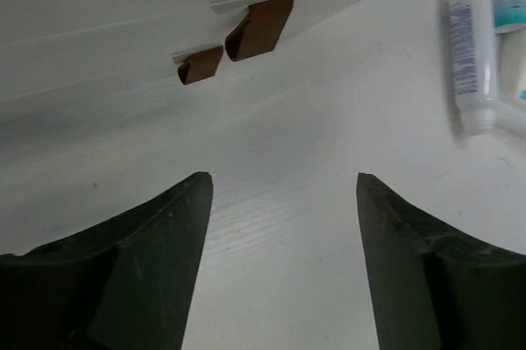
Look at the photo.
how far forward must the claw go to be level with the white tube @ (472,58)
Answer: 23.4 cm from the fingertips.
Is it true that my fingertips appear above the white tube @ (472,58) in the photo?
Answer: No.
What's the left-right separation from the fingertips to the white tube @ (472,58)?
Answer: Maybe 18.7 cm to the right.
